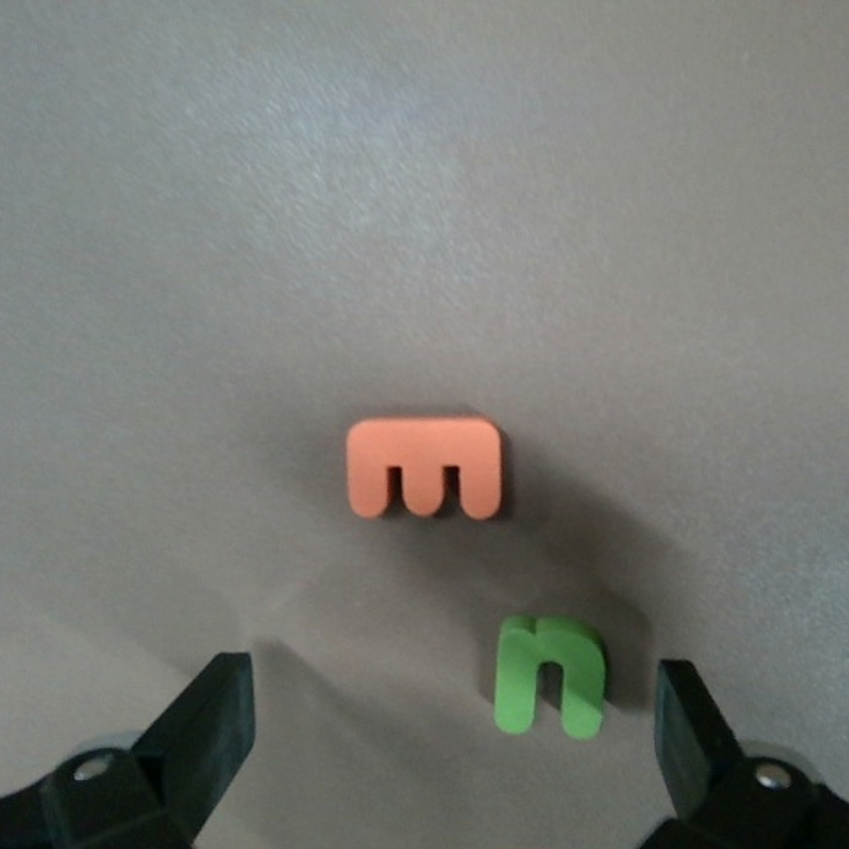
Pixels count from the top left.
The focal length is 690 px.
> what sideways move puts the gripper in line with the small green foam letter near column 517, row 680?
14 mm to the right.
